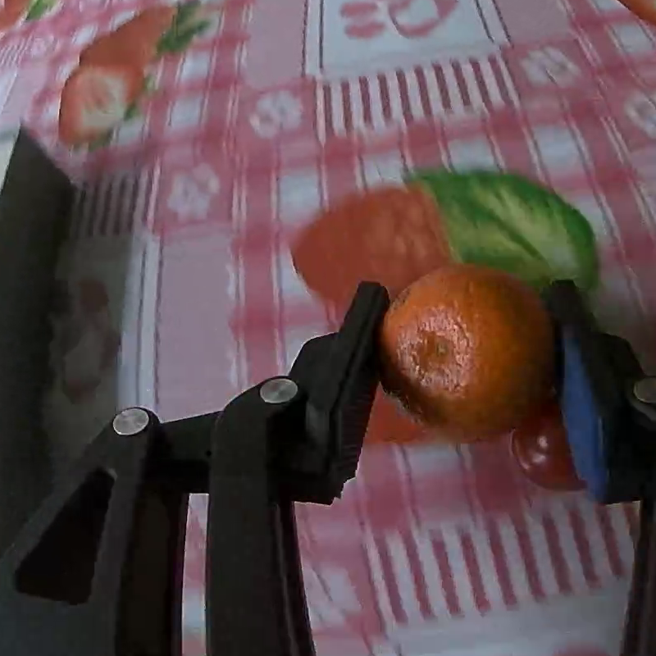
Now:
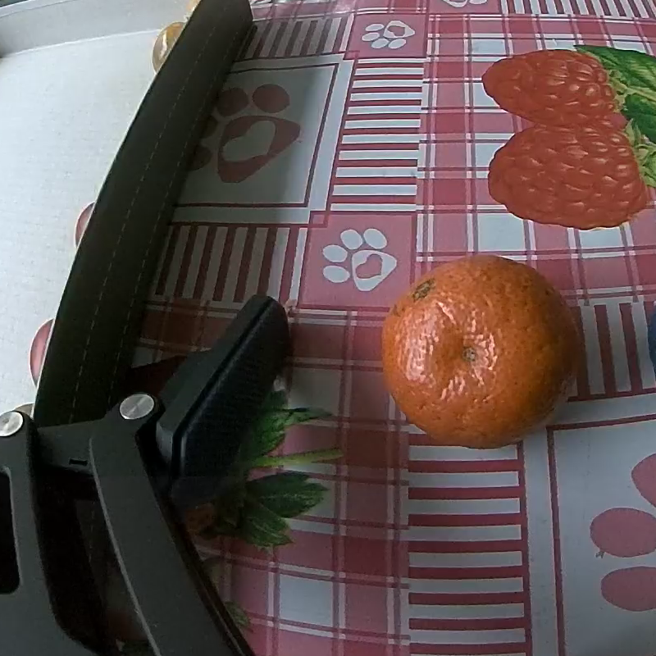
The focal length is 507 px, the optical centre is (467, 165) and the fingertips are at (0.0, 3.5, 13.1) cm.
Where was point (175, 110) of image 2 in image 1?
[1, 337]
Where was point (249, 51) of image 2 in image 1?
[71, 226]
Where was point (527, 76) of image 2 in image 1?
[342, 238]
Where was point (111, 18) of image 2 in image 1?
out of view
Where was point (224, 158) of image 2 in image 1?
[66, 375]
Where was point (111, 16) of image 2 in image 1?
out of view
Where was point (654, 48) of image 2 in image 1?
[506, 153]
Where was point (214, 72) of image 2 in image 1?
[36, 269]
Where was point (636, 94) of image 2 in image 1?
[477, 240]
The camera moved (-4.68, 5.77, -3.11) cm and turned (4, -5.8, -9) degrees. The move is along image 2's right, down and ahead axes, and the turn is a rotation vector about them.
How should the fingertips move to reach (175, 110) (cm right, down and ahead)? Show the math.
In image 1: (1, 337)
Lens distortion: too large to triangulate
Depth by eye ≈ 13.9 cm
Right of the camera ≈ -9.1 cm
Down from the camera ≈ -1.7 cm
From the fingertips = (right, down, depth) - fingertips = (-9.1, -1.7, 13.9) - (0.0, 3.5, 13.1) = (-9.1, -5.2, 0.8) cm
Between the fingers? no
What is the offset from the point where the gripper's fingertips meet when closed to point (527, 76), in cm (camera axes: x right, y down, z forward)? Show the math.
In image 1: (342, 238)
Lens distortion: small
With the camera's turn undone = (342, 238) rotated by (-4, 5.8, 9) degrees = (382, 256)
Parallax in y = 256 - 76 = 180 px
Pixels from centre = 256 - 165 = 91 px
Depth = (focal length * move down - pixels from centre * move ahead) / parallax = (507 * 5.77 - 91 * (-3.11)) / 180 = (2925.39 - (-283.01)) / 180 = 3208.4 / 180 = 17.8 cm
Right of the camera = (x - centre x) * depth / focal length = (527 - 467) * 17.8 / 507 = 2.1 cm
Down from the camera = (y - centre y) * depth / focal length = (76 - 165) * 17.8 / 507 = -3.1 cm
From the fingertips = (right, down, depth) - fingertips = (2.1, -3.1, 17.8) - (0.0, 3.5, 13.1) = (2.1, -6.6, 4.7) cm
Between the fingers? no
